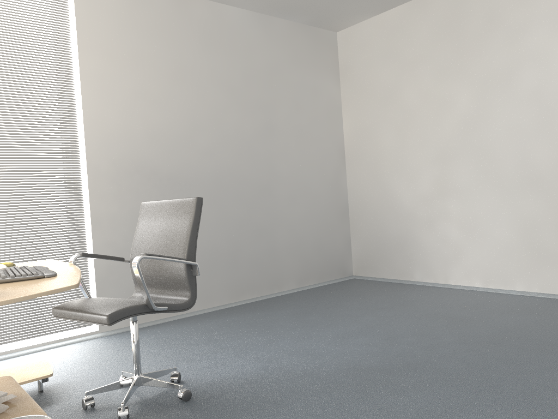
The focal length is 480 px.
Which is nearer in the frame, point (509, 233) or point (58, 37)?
point (58, 37)

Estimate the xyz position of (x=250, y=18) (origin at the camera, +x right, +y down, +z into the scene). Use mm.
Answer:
(-292, -1987, 5028)

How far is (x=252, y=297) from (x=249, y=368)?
2.01 meters

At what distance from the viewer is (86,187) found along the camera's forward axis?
3927 mm

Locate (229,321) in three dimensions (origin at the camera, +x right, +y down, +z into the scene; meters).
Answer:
(-0.42, 0.96, 4.14)

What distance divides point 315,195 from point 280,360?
2.79 metres

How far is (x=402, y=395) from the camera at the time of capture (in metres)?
2.37

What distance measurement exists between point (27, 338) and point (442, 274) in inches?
151

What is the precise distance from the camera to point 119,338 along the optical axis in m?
3.82

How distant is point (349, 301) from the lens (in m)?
4.56

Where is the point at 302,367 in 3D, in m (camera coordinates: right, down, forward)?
(0.14, 0.94, 2.87)

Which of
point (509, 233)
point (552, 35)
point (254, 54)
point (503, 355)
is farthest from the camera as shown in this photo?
point (254, 54)

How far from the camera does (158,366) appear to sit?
3.06 m

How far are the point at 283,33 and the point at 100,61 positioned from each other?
2127mm

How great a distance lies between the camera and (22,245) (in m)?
3.64

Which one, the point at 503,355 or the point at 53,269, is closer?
the point at 53,269

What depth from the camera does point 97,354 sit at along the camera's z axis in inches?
135

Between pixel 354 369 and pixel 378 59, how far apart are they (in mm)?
3771

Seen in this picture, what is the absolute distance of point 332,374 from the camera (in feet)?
8.91

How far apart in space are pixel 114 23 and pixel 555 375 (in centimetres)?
404

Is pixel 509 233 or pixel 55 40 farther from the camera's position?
pixel 509 233

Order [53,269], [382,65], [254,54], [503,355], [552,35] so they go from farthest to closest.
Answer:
[382,65] → [254,54] → [552,35] → [503,355] → [53,269]

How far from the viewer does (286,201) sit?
5.26 meters
